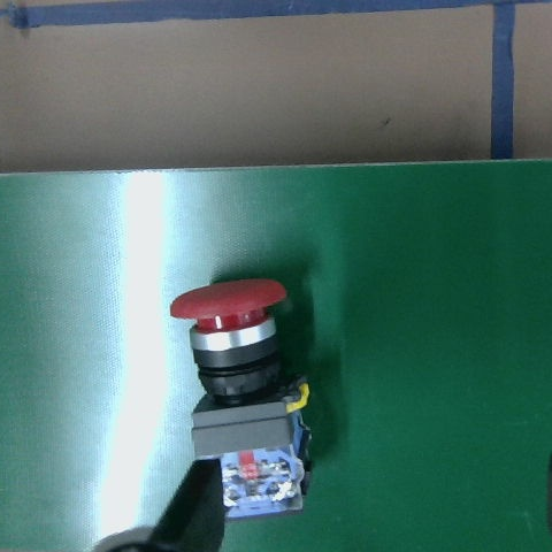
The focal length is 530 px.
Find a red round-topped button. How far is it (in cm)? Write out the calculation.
Pixel: (227, 305)
Endpoints: (172, 314), (283, 298)
Size in the image = √((283 − 172)² + (314 − 298)²) = 112 px
Actual size ≈ 3.8 cm
Depth = focal length × actual size / size in the image = 530 × 3.8 / 112 = 18.0 cm
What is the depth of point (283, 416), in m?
0.174
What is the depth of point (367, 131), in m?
0.259
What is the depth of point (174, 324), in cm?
20.4
